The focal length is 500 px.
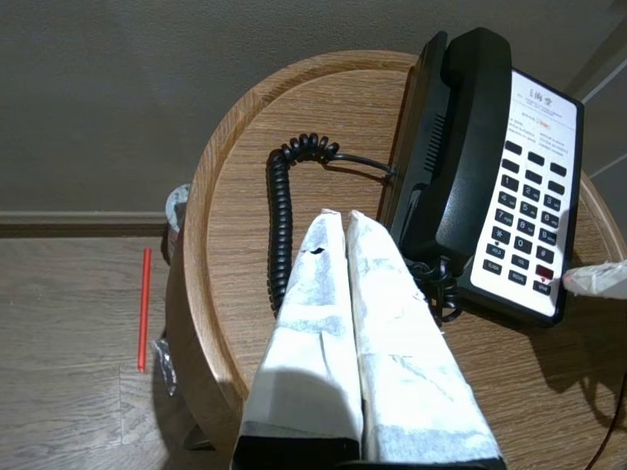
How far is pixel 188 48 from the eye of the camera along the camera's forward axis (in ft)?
1.725

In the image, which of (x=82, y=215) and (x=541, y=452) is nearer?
(x=541, y=452)

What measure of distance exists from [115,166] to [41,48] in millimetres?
244

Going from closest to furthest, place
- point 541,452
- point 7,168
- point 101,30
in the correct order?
point 541,452 → point 101,30 → point 7,168

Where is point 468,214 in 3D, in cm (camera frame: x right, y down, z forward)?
(10.2, -1.3, 33.2)

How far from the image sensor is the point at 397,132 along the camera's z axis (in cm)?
42.8

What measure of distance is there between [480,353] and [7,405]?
0.708 m

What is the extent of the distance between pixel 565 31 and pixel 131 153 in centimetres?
57.5

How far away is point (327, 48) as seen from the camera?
0.557 m

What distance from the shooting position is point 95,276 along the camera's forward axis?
87.0 cm

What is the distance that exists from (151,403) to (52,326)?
213 millimetres

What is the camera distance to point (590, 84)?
697mm

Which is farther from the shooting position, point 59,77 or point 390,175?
point 59,77

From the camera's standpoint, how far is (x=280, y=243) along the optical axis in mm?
341

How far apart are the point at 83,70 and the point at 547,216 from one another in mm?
483

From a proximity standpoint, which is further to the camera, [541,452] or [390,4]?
[390,4]

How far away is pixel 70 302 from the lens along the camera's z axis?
0.839m

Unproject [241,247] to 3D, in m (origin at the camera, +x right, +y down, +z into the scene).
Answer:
(-0.051, 0.009, 0.341)

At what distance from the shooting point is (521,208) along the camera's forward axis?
382 mm

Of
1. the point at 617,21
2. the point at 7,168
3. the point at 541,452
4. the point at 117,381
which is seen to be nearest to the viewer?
the point at 541,452

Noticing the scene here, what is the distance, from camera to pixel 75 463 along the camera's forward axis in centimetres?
71.9

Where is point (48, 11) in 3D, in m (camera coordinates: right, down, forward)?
(-0.247, -0.208, 0.454)

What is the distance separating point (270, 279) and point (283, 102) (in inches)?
6.05
